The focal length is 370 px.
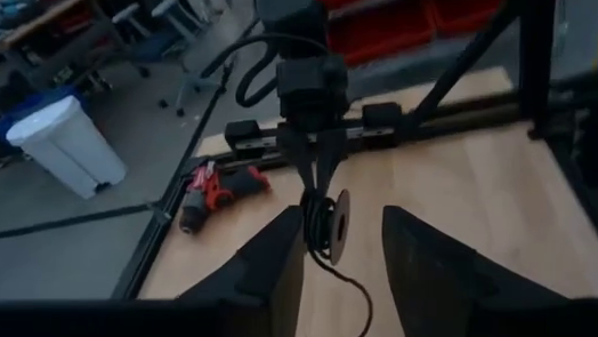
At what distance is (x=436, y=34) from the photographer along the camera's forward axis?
1891 millimetres

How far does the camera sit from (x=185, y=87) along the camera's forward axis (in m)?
3.161

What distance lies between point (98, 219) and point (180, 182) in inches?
70.46

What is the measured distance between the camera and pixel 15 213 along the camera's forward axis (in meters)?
2.807

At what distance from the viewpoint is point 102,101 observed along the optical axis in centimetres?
396.5

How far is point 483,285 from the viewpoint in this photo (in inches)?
2.43

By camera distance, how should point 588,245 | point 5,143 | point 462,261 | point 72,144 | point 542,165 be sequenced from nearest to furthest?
point 462,261, point 588,245, point 542,165, point 72,144, point 5,143

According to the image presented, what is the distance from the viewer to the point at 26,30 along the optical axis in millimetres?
2895

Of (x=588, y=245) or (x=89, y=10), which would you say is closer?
(x=588, y=245)

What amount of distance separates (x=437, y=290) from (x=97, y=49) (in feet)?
14.755

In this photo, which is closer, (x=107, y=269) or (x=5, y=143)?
(x=107, y=269)

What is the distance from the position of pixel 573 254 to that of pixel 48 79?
3.653 meters

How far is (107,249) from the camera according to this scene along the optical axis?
208.1 centimetres

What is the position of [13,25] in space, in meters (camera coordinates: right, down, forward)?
(-2.371, -1.184, 3.071)

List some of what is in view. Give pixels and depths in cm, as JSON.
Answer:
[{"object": "reel", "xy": [334, 225], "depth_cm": 32.3}]

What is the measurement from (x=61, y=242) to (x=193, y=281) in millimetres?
2091

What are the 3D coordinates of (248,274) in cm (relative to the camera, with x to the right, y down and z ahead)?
(-0.9, 1.9, 6.7)

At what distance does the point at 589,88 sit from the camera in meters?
0.610
